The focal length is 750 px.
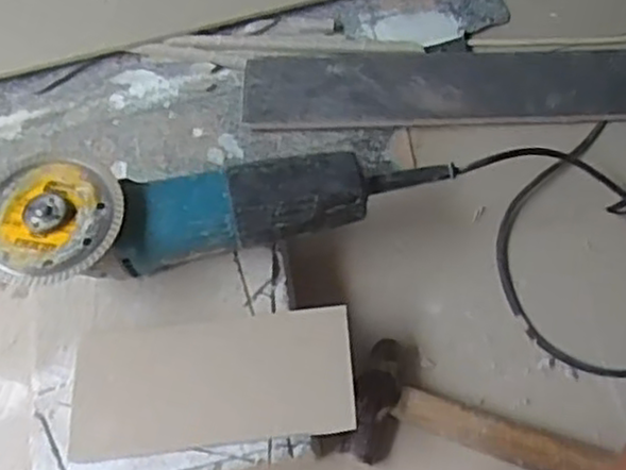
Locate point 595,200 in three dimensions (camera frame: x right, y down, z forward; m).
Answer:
(0.256, -0.031, 0.658)

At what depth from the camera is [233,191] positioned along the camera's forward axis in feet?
1.856

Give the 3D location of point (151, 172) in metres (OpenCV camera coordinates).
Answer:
(-0.148, -0.059, 0.723)

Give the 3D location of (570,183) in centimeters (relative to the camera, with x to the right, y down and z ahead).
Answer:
(23.2, -4.6, 65.7)

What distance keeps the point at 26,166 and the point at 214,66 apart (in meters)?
0.244

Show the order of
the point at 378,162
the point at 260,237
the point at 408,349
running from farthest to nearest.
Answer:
1. the point at 378,162
2. the point at 408,349
3. the point at 260,237

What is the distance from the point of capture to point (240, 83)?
743mm

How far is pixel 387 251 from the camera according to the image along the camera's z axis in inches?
26.67

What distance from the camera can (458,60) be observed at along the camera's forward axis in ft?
2.376

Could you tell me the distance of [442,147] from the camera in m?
0.716

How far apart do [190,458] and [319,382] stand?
0.336 feet

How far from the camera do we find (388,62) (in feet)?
2.371

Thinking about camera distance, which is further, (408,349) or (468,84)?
(468,84)

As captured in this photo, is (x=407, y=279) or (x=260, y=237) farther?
(x=407, y=279)

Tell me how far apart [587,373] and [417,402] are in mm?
146

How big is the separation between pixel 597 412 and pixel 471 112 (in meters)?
0.292

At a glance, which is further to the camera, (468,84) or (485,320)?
(468,84)

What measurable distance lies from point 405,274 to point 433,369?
84 mm

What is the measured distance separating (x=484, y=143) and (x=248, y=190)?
0.263m

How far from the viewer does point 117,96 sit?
2.470 ft

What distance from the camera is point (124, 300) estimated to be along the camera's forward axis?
608mm

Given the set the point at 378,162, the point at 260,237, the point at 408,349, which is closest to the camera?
the point at 260,237

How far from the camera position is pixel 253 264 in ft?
2.003
